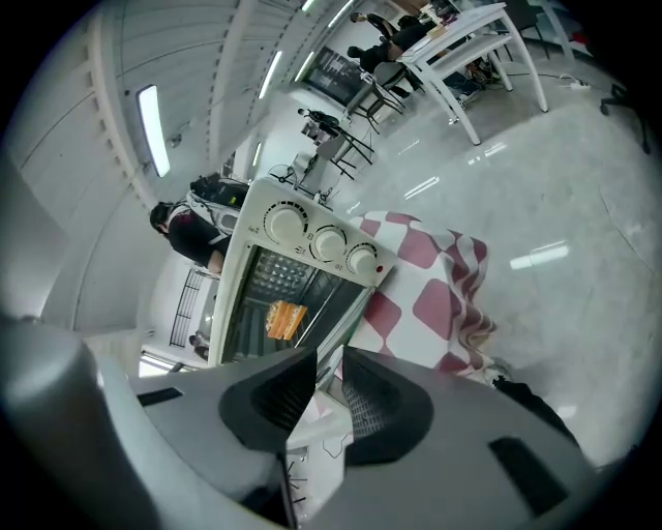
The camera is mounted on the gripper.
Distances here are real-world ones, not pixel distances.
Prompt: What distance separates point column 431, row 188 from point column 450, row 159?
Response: 0.3 m

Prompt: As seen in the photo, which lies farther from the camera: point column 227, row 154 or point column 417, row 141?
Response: Point column 227, row 154

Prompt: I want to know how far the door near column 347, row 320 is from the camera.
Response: 0.3 m

